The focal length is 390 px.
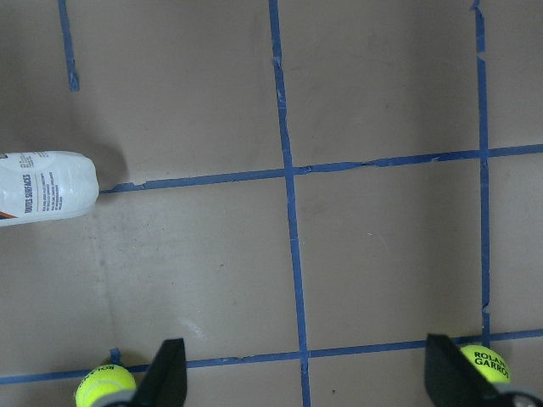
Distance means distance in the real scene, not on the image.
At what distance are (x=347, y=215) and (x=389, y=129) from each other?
4.55 inches

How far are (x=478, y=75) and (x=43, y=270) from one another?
58.3 cm

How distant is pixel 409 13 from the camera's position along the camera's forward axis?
452mm

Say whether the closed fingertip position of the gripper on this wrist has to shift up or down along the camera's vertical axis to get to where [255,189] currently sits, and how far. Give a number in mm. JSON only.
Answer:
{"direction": "up", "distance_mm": 74}

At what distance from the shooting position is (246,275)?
19.51 inches

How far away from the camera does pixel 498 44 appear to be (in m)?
0.46

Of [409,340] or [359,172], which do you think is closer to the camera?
[359,172]

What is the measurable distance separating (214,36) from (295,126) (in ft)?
0.46

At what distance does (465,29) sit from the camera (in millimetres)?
455

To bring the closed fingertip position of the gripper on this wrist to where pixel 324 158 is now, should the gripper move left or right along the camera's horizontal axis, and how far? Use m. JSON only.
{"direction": "right", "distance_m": 0.047}

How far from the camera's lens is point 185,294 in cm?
49.9

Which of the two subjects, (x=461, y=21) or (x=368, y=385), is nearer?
(x=461, y=21)

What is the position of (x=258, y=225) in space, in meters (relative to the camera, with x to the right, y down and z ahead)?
(-0.023, 0.030, 0.486)

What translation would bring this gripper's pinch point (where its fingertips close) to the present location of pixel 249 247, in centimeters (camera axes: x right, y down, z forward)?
(-4.4, -0.2, 33.1)

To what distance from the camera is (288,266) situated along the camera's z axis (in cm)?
49.4

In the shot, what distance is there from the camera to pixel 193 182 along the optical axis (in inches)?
18.84

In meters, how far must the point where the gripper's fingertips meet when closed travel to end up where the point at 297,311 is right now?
0.35

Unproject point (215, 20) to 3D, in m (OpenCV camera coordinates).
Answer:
(-0.070, -0.208, 0.452)

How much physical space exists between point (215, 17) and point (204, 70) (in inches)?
2.41

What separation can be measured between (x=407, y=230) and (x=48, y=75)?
471 millimetres

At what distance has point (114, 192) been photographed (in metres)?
0.48

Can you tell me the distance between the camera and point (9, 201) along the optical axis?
382mm

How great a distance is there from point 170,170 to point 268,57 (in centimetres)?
17.9

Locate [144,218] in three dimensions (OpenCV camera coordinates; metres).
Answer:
(-0.163, 0.022, 0.485)

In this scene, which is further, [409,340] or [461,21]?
[409,340]
